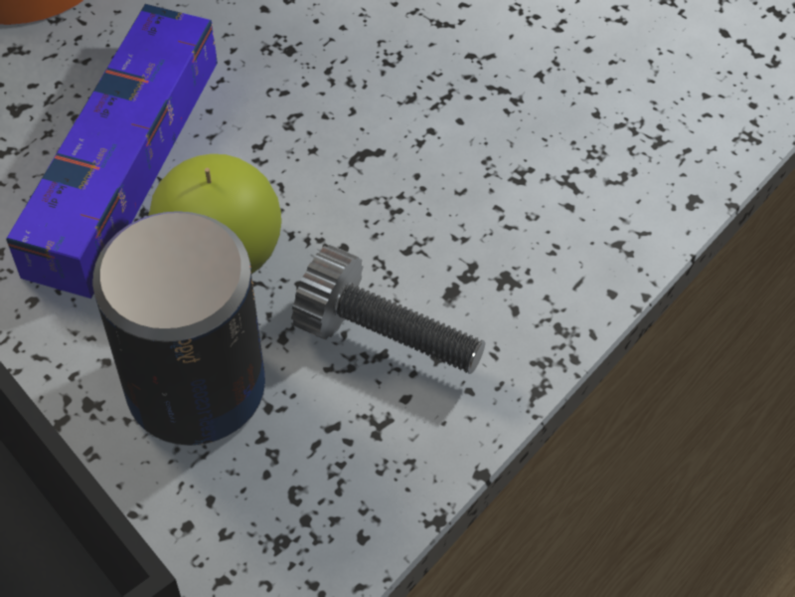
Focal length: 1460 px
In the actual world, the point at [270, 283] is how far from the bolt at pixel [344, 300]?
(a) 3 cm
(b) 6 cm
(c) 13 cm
(b)

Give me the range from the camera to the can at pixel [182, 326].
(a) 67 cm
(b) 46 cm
(a)

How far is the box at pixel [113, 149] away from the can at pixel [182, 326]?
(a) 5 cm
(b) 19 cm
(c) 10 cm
(b)

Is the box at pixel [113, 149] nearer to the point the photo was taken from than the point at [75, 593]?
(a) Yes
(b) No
(b)

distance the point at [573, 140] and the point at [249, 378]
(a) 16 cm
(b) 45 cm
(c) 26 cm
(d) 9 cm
(c)

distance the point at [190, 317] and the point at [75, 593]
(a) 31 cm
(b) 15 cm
(b)

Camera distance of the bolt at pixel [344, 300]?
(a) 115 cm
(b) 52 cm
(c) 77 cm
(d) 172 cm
(c)

